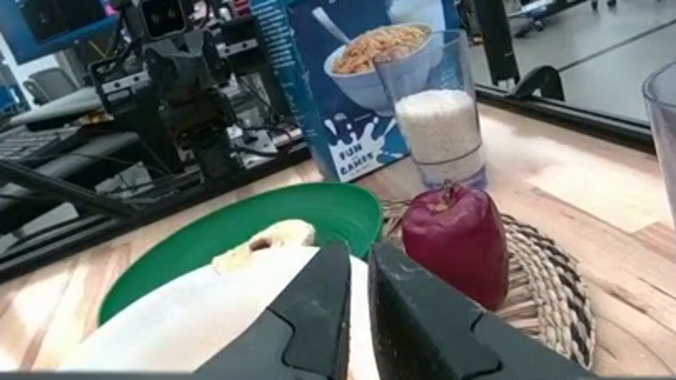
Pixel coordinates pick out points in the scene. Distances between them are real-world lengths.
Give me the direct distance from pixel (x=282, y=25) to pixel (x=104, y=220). 424 millimeters.
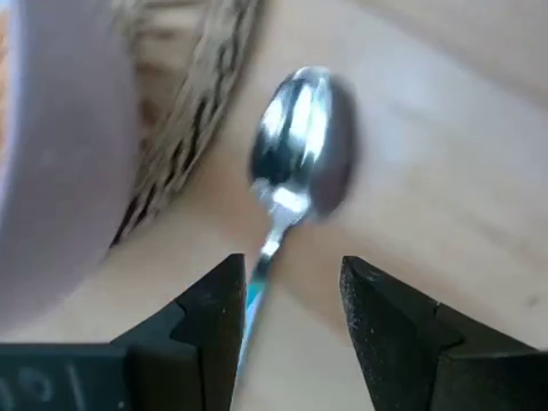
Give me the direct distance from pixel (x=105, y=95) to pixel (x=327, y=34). 95 millimeters.
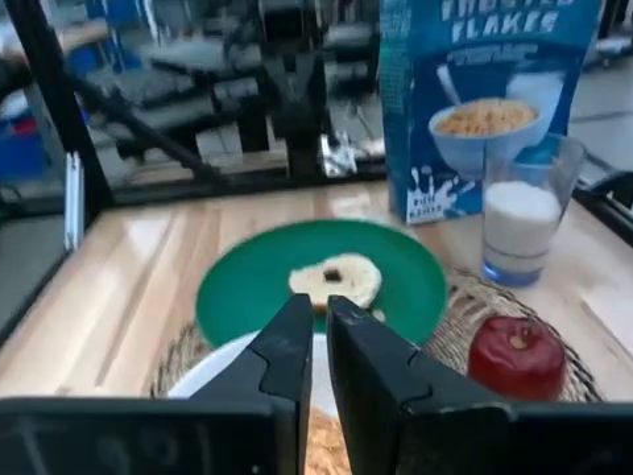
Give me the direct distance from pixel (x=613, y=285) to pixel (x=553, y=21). 297 millimeters.
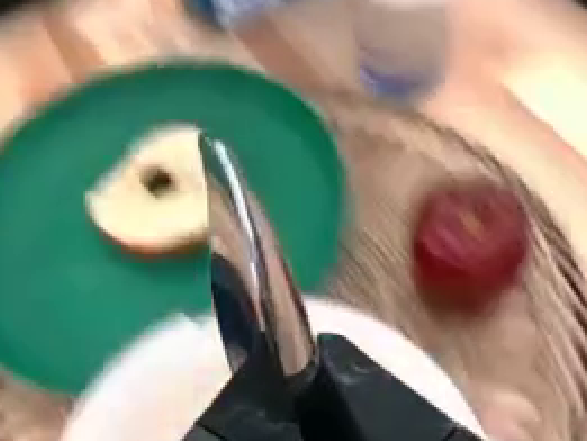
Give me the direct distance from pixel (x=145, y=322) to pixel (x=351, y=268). 131 millimeters.
